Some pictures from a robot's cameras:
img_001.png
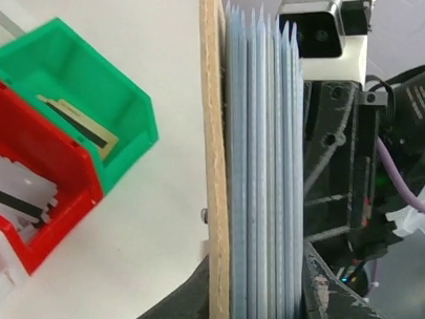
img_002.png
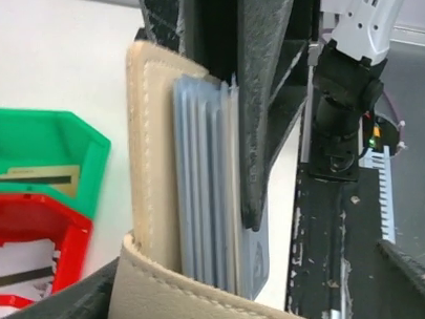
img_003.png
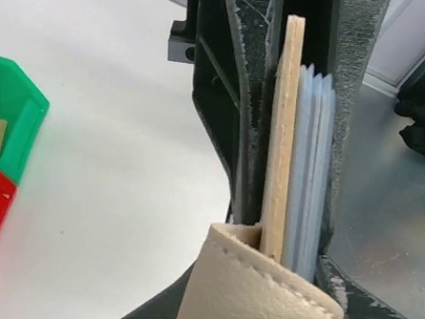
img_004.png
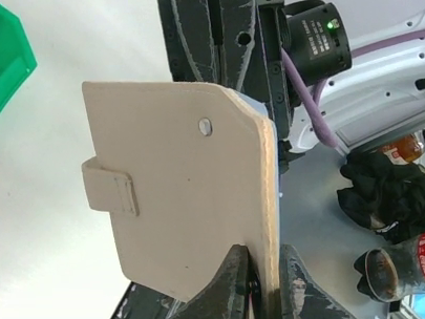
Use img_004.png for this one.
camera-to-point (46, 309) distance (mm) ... 500
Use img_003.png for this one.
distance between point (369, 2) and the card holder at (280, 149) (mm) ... 53
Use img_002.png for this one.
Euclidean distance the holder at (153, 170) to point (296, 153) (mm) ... 552
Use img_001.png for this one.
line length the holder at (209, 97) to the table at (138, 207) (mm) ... 503
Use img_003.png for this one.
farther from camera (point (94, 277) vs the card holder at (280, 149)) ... point (94, 277)
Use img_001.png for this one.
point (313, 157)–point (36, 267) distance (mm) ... 311
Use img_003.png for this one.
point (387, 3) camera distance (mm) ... 127
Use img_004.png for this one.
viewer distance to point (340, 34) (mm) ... 351
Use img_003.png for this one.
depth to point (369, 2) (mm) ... 125
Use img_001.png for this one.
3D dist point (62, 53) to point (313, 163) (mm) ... 412
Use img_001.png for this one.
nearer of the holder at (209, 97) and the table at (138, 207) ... holder
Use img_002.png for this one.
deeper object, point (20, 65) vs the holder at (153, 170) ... point (20, 65)
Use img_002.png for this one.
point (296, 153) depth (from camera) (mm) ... 638
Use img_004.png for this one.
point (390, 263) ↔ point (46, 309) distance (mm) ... 600
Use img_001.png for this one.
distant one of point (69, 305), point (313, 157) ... point (69, 305)
